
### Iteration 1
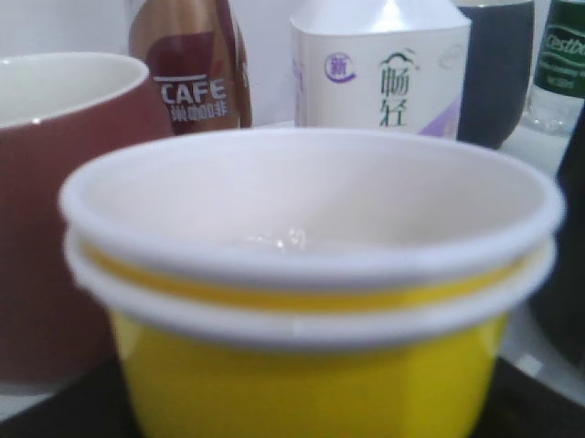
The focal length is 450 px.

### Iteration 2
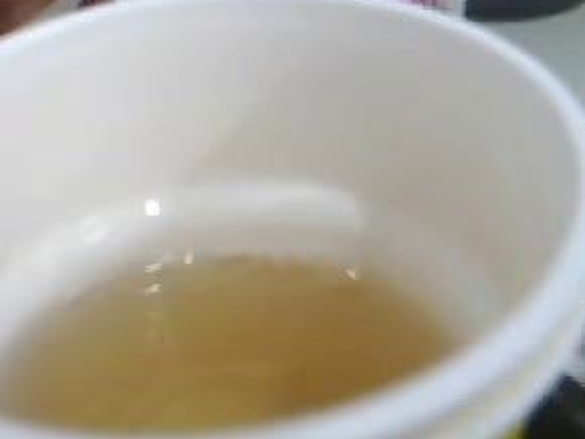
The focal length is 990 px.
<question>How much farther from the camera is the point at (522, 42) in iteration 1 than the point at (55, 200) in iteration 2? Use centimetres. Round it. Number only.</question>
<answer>13</answer>
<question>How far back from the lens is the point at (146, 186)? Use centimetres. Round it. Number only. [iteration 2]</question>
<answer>12</answer>
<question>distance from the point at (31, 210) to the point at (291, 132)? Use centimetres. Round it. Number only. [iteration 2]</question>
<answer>3</answer>
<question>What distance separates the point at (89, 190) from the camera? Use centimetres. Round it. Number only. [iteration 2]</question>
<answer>11</answer>
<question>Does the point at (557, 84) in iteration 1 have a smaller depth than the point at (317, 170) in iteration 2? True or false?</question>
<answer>false</answer>
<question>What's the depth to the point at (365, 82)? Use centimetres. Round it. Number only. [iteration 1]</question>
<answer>14</answer>
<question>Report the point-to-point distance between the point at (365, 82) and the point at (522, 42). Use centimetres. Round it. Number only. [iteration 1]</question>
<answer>15</answer>
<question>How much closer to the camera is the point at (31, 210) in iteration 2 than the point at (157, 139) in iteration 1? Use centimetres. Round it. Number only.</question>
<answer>2</answer>
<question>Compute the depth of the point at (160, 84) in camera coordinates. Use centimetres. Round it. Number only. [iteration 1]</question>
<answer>21</answer>
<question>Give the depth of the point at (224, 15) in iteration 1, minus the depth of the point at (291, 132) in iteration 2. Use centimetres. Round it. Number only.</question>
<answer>9</answer>
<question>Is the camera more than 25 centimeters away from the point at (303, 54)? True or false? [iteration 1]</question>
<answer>false</answer>
